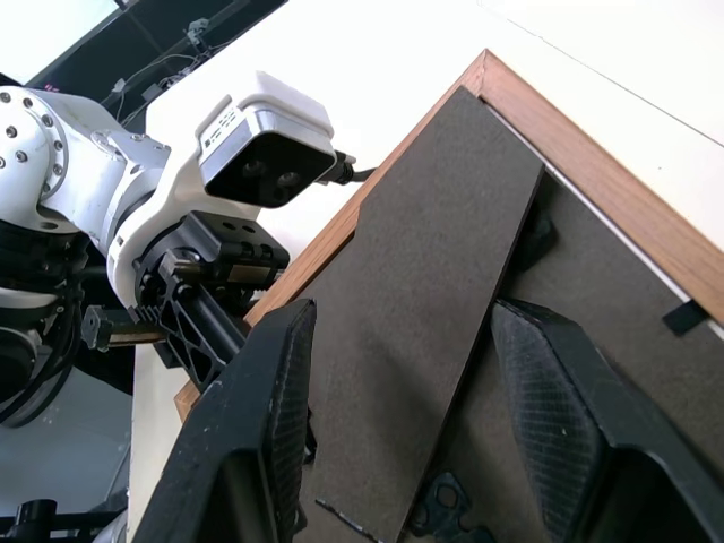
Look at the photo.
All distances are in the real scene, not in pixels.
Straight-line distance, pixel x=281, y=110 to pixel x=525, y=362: 4 inches.
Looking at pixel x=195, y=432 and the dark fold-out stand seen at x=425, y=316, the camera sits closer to pixel x=195, y=432.
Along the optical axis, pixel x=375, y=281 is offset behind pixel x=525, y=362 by 2 inches.
